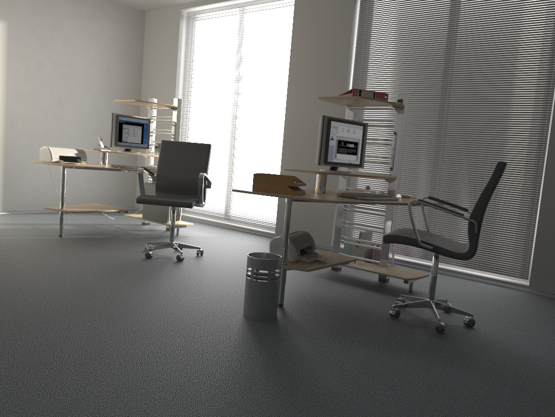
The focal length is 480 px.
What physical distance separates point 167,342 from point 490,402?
151 cm

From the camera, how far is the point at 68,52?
21.0 feet

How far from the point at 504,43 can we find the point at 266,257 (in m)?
3.02

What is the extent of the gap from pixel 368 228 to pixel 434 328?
225 cm

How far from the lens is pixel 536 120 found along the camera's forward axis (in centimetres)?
414

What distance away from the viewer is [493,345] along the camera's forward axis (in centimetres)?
276

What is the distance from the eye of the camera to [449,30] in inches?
180

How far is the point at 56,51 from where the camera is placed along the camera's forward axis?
6.27 m

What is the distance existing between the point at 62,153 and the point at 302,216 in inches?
105

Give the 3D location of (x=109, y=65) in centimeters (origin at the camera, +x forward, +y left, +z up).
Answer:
(688, 241, 204)

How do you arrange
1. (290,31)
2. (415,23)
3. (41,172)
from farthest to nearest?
(41,172) > (290,31) > (415,23)

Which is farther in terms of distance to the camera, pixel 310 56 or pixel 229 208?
pixel 229 208

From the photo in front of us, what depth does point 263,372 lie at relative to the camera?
2155mm

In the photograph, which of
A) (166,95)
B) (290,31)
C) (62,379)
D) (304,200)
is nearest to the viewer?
(62,379)

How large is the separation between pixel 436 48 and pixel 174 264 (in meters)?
3.20

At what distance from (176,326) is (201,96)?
4590 millimetres

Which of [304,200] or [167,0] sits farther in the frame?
[167,0]

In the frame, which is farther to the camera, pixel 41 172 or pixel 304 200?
pixel 41 172

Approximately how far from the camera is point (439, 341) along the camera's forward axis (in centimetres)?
273

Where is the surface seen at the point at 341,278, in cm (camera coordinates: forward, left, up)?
(405, -54, -59)

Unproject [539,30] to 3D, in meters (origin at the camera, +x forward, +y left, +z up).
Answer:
(4.11, -2.24, 1.52)

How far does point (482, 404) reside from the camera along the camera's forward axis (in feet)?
6.65

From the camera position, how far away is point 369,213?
414 centimetres
